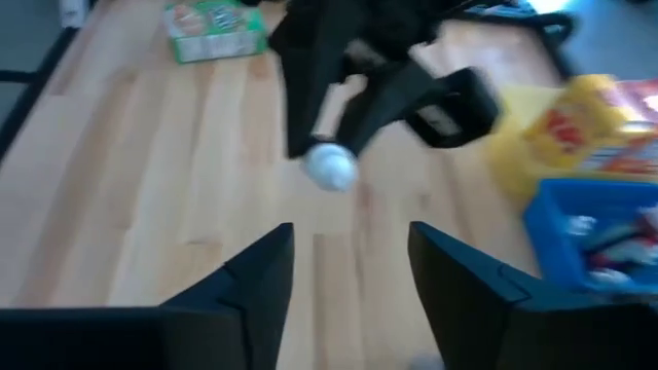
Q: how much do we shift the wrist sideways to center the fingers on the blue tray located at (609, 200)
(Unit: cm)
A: 30.7 cm right.
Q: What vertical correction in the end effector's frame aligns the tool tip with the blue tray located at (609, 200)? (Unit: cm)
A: 9.3 cm down.
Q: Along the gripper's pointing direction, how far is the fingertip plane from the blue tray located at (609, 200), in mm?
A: 246 mm.
